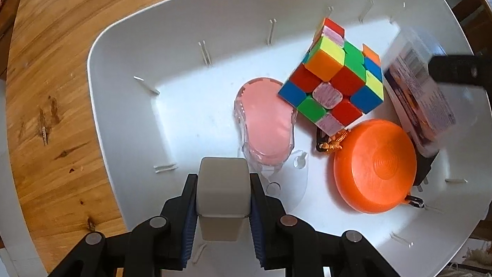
### The white bin seen at (123, 108) is where the beige block seen at (222, 189) has to end up. Which way does it move, left or right?
left

### Is the beige block seen at (222, 189) narrow enough for a parallel gripper with a 0.04 metres stroke?
yes

### The beige block seen at (222, 189) stays where it is. Does the white bin seen at (123, 108) need to move up or down in the image to get there?
down

